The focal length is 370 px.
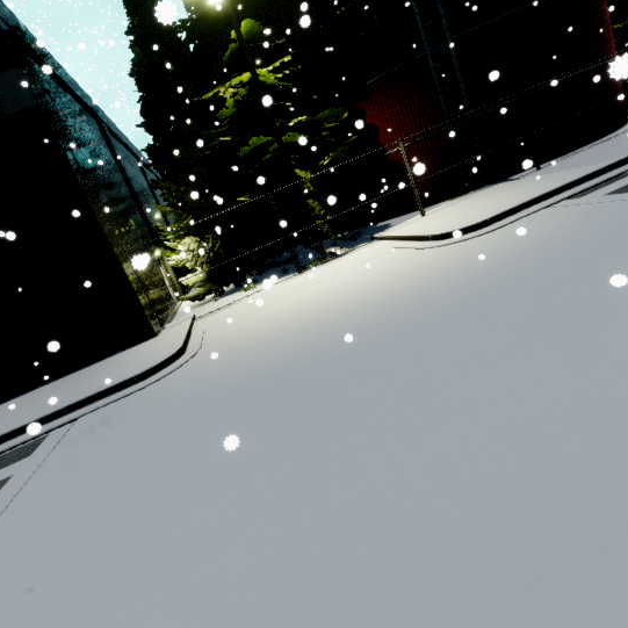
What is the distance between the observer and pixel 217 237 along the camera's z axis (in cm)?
1609

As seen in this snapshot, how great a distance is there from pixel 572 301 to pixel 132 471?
19.7ft

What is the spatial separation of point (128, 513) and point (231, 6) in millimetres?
14181

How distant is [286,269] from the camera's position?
1513 cm

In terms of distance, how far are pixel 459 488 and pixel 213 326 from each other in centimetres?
930

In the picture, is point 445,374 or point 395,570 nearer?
point 395,570

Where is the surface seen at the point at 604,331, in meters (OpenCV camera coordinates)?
(2.94, 0.17, 4.00)

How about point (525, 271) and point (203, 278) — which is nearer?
point (525, 271)

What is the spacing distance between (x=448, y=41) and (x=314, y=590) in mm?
18216

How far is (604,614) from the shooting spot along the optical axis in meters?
1.94

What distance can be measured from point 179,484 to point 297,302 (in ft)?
21.0

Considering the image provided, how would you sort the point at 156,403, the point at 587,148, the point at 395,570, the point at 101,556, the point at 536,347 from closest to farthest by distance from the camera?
the point at 395,570, the point at 101,556, the point at 536,347, the point at 156,403, the point at 587,148

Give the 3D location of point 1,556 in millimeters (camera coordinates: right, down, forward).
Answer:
(-3537, 2732, 4134)

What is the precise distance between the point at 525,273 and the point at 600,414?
3641 millimetres

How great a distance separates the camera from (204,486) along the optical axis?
3.97 metres

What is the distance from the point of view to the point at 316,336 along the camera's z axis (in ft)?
23.2

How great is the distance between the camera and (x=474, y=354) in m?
4.47

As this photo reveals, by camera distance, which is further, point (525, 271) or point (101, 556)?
point (525, 271)

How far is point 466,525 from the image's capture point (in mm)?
2592

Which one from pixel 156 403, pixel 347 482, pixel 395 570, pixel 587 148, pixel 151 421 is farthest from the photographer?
pixel 587 148

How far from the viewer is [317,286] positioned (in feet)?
36.3

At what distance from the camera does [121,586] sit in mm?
3126

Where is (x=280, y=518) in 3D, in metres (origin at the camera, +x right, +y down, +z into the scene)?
(-0.30, 1.71, 3.21)
